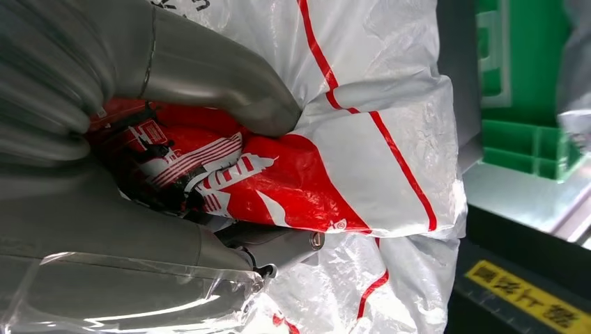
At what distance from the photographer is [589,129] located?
10.37 inches
